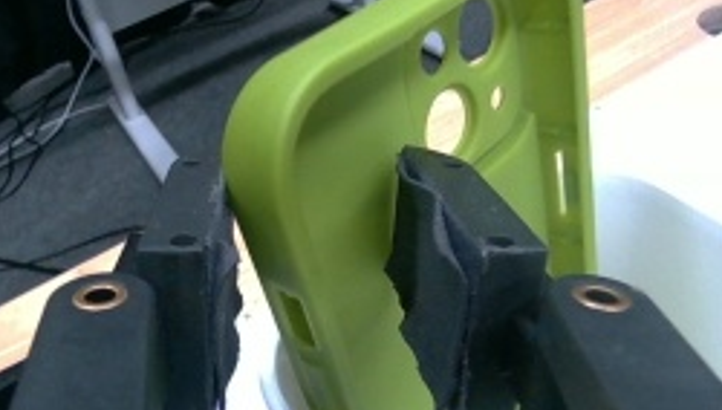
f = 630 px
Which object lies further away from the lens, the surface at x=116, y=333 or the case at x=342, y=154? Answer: From the camera's viewpoint, the farther of the surface at x=116, y=333 and the case at x=342, y=154 is the case at x=342, y=154.
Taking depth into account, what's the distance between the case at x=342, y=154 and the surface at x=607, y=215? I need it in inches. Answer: The distance from the case at x=342, y=154 to the surface at x=607, y=215 is 3.2 inches.
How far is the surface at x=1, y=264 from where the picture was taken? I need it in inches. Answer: The camera is separated from the surface at x=1, y=264 by 49.8 inches.
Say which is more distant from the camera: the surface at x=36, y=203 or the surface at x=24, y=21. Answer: As for the surface at x=36, y=203 and the surface at x=24, y=21, the farther away is the surface at x=24, y=21.
